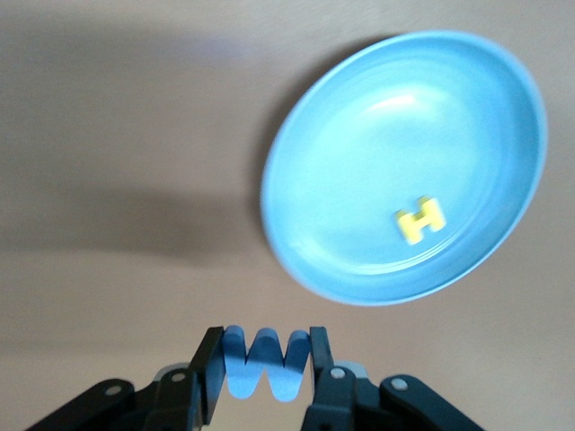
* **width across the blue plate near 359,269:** 194 mm
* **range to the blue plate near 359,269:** 281 mm
